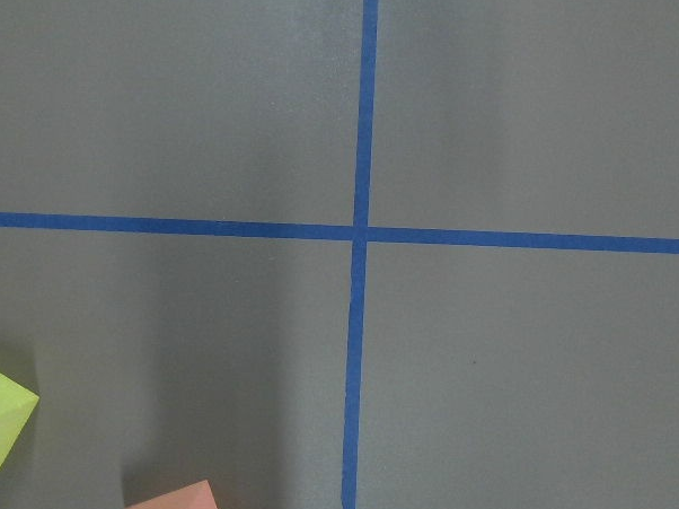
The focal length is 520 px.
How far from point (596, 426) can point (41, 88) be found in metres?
0.443

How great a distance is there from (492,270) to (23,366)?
0.326m

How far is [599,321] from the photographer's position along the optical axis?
356 mm

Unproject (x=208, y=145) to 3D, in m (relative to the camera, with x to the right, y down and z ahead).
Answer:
(-0.089, -0.074, 0.353)

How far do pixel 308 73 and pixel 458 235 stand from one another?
0.491 ft

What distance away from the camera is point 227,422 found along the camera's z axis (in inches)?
13.96

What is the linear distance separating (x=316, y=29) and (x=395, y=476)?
0.309m

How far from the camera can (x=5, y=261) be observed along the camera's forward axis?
352 millimetres

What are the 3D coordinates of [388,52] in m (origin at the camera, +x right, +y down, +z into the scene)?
(0.033, -0.137, 0.353)

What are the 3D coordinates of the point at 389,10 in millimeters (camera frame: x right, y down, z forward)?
(34, -166, 353)

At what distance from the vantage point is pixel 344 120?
353 millimetres

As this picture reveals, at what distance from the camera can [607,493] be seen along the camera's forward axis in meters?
0.357

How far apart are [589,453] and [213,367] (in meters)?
0.264

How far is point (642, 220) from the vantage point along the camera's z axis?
356 millimetres

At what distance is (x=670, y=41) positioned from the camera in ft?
1.163

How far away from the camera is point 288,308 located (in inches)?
13.96

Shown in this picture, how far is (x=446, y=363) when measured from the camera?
355mm

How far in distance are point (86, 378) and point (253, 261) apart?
0.139 meters
